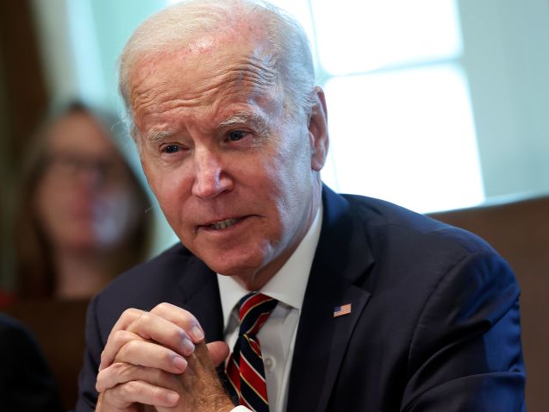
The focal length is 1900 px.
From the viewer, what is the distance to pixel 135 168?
7630mm

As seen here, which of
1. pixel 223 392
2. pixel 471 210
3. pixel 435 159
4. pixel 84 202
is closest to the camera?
pixel 223 392

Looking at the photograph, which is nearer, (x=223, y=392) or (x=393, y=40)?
(x=223, y=392)

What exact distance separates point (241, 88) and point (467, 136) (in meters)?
5.22

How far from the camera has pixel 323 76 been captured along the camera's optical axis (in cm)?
915

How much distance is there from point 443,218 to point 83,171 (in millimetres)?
2977

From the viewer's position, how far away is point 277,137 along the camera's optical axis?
358cm

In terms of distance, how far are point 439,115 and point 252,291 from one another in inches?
188

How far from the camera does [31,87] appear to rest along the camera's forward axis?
932cm

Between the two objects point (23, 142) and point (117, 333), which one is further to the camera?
point (23, 142)

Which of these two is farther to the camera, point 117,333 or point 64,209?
point 64,209

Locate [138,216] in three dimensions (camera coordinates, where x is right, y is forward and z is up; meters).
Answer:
(-0.54, 7.57, -0.04)

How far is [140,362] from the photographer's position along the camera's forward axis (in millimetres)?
3431

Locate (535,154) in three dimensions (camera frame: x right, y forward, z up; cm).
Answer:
(116, 845, 23)

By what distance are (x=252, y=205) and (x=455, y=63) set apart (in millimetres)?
5270

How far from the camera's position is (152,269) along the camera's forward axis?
4.35m

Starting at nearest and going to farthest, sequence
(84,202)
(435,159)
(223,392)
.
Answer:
(223,392) → (84,202) → (435,159)

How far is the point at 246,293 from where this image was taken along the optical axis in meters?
4.01

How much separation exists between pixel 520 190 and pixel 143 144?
16.2 feet

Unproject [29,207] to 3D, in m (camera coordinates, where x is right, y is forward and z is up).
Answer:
(-0.97, 7.49, -0.01)

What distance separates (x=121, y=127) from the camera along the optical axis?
792cm

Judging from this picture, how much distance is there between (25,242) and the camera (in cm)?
755

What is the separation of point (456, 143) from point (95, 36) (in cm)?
210
